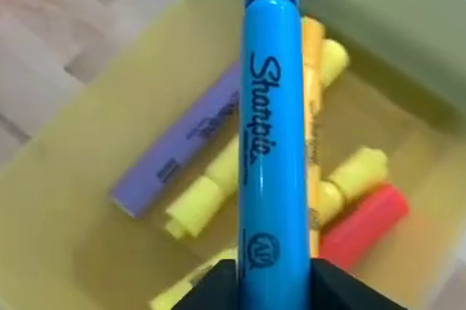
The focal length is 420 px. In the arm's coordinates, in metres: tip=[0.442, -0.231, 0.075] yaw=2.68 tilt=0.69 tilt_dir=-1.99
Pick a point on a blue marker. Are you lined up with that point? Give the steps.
Blue marker: at (275, 175)
Going straight down, the gripper lands at: (280, 280)
Offset right in the image ~ -0.001 m
Offset up in the image ~ 0.023 m
Image right, in the arm's axes = (cos(yaw), sin(yaw)) = (cos(2.68), sin(2.68)) = (-0.895, 0.445)
Image up, in the arm's axes = (-sin(yaw), cos(yaw)) = (-0.445, -0.895)
Move = offset right * image right + offset up * image up = -0.001 * (-0.895, 0.445) + 0.023 * (-0.445, -0.895) = (-0.009, -0.021) m
New position = tip + move = (0.442, -0.231) + (-0.009, -0.021) = (0.433, -0.252) m
Distance to move = sqrt((-0.009)**2 + (-0.021)**2) = 0.023 m
Lined up (within 0.02 m)? 0.023 >= 0.02, so no
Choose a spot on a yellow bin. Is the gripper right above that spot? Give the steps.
Yellow bin: at (27, 226)
Going straight down, the gripper lands at: (280, 280)
Offset right in the image ~ -0.112 m
Offset up in the image ~ 0.036 m
Image right, in the arm's axes = (cos(yaw), sin(yaw)) = (cos(2.68), sin(2.68)) = (-0.895, 0.445)
Image up, in the arm's axes = (-sin(yaw), cos(yaw)) = (-0.445, -0.895)
Move = offset right * image right + offset up * image up = -0.112 * (-0.895, 0.445) + 0.036 * (-0.445, -0.895) = (0.084, -0.082) m
New position = tip + move = (0.442, -0.231) + (0.084, -0.082) = (0.526, -0.313) m
Distance to move = sqrt(0.084**2 + (-0.082)**2) = 0.117 m
Lined up (within 0.02 m)? 0.117 >= 0.02, so no
